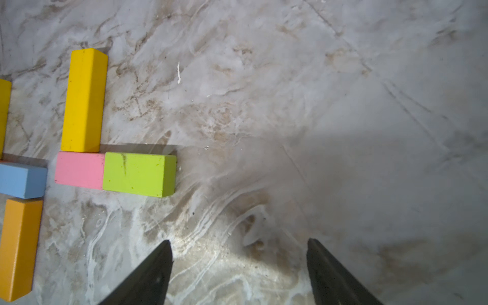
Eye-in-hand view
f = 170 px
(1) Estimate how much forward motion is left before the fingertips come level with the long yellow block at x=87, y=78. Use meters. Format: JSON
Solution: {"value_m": 0.103}
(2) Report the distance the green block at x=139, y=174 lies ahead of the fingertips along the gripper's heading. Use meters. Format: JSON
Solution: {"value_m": 0.048}
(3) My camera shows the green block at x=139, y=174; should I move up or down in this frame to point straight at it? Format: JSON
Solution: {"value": "up"}
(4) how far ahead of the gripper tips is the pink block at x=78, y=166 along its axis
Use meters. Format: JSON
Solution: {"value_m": 0.066}
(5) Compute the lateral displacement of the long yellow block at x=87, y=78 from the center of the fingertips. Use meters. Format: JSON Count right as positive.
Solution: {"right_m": -0.141}
